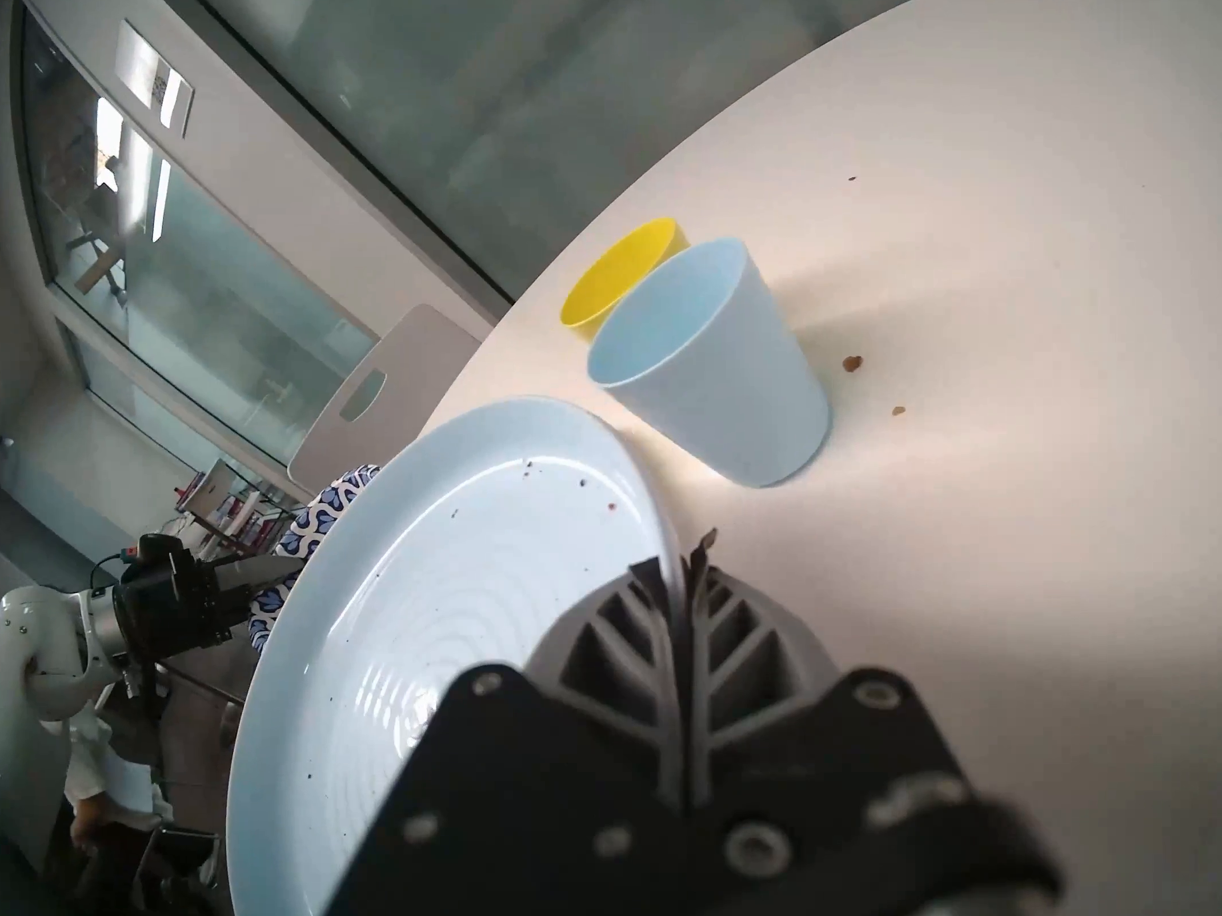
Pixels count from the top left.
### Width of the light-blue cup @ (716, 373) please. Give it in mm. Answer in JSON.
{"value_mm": 64}

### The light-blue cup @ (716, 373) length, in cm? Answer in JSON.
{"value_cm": 10.3}

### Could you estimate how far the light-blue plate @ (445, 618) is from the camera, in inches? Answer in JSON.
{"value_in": 8.1}

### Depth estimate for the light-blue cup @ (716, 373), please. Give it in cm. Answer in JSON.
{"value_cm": 18.5}

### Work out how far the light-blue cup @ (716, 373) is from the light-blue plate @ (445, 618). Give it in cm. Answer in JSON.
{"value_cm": 13.8}

